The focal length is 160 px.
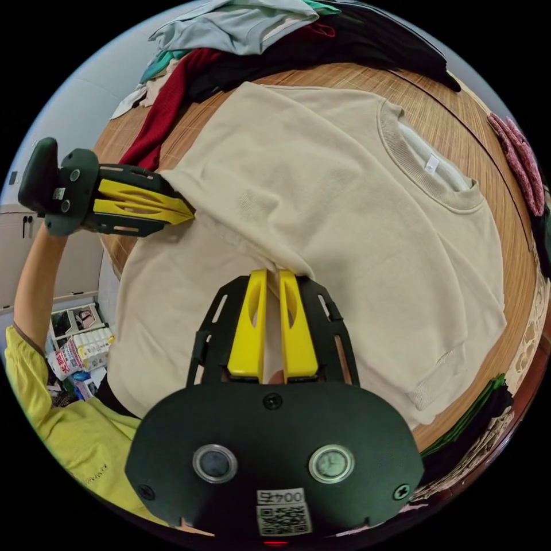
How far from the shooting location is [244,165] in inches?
5.28

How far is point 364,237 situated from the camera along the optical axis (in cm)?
11.4

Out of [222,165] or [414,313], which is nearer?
[414,313]

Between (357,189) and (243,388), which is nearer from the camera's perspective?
(243,388)

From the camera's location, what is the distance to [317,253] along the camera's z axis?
0.409ft

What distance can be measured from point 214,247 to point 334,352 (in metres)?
0.136

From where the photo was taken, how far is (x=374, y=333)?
0.369 feet

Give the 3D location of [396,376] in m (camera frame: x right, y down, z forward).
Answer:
(0.117, 0.093, 0.107)

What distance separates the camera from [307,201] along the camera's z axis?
121 mm

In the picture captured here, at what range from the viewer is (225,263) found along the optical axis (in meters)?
0.147

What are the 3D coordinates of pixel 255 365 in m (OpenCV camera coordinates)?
(-0.007, 0.036, 0.061)

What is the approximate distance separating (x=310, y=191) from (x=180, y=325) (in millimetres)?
197

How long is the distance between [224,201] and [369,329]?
0.165 meters

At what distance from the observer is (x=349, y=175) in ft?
0.374

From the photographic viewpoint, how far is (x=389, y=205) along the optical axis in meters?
0.109

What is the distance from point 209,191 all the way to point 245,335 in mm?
135

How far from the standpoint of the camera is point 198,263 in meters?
0.155

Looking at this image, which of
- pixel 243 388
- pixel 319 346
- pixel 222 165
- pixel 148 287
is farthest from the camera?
pixel 148 287

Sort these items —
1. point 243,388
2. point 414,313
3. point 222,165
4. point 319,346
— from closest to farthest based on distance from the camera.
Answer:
point 243,388 < point 319,346 < point 414,313 < point 222,165

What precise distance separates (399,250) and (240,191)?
0.483ft

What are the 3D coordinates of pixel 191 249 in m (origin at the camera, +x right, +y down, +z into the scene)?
(-0.087, -0.030, 0.156)

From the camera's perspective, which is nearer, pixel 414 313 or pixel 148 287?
pixel 414 313

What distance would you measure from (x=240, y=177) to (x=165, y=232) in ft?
0.354
